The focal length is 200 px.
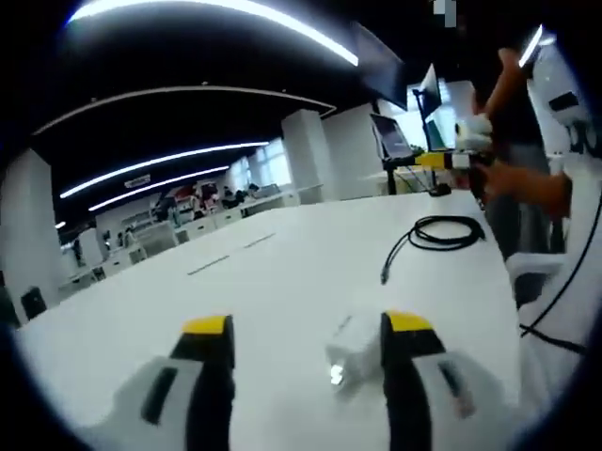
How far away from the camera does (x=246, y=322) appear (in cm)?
21.1

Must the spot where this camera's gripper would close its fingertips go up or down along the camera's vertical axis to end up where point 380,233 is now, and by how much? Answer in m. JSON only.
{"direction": "up", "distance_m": 0.033}

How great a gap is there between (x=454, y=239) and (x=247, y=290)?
13.45 inches

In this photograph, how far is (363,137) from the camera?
15.271 ft

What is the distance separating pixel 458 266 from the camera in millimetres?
195

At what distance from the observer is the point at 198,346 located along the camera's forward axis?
0.071 meters

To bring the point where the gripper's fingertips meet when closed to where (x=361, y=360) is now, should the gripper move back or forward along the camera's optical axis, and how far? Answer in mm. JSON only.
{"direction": "back", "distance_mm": 19}

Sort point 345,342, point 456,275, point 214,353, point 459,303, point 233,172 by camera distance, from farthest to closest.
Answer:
point 233,172 > point 456,275 > point 459,303 > point 345,342 > point 214,353

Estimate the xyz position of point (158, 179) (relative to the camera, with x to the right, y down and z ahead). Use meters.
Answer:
(-4.661, -1.441, 4.959)

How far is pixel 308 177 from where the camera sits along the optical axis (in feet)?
15.818

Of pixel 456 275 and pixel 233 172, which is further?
pixel 233 172

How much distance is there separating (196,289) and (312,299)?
0.246 metres

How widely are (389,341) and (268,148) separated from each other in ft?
21.743

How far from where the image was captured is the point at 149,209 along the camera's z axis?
16.633ft

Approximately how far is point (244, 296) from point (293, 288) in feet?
0.257

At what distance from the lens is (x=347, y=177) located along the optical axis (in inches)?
207.90

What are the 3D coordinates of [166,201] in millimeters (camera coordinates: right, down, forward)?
(-4405, -752, 5221)

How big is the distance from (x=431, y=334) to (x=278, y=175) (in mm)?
6383

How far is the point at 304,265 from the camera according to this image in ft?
1.125

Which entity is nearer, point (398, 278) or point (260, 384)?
point (260, 384)

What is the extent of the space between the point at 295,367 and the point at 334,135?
5757mm

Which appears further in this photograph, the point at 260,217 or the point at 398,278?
the point at 260,217

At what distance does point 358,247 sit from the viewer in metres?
0.357

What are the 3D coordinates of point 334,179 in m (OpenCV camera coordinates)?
(0.795, -1.193, 5.117)

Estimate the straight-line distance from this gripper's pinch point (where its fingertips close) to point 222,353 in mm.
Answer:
65

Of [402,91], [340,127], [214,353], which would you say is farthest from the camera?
[340,127]

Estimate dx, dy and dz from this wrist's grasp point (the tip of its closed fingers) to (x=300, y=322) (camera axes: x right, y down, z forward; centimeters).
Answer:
(-0.2, 5.5, 7.1)
